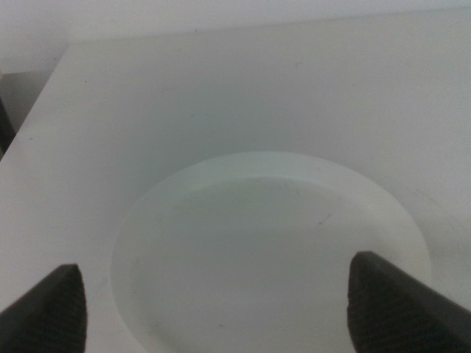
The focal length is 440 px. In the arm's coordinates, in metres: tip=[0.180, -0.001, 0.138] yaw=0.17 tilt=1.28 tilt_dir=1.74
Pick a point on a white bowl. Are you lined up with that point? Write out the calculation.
White bowl: at (269, 256)
Going straight down, the gripper lands: below the image
Offset right in the image ≈ 0.033 m
Offset up in the image ≈ 0.114 m
Image right, in the arm's axes = (cos(yaw), sin(yaw)) = (cos(0.17), sin(0.17)) = (0.986, 0.169)
Image up, in the arm's axes = (-sin(yaw), cos(yaw)) = (-0.169, 0.986)
Move = offset right · image right + offset up · image up = 0.033 · (0.986, 0.169) + 0.114 · (-0.169, 0.986) = (0.013, 0.118) m
Target = tip + move = (0.180, -0.001) + (0.013, 0.118) = (0.193, 0.117) m
Length of the move = √(0.013² + 0.118²) = 0.119 m
Lined up (within 0.02 m)? 0.119 ≥ 0.02, so no
